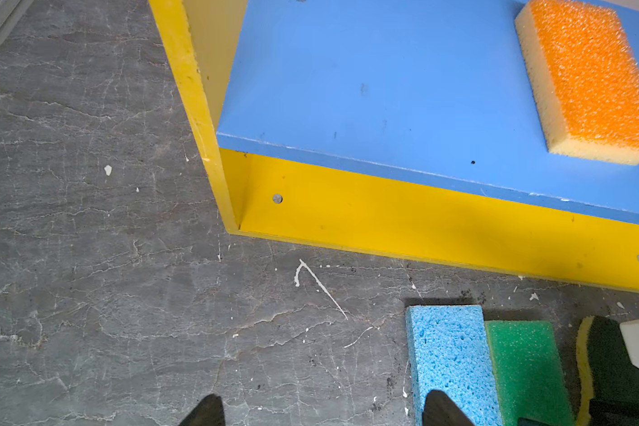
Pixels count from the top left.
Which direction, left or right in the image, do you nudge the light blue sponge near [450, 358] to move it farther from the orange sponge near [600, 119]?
left
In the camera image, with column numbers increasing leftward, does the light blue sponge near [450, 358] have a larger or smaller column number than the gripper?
smaller
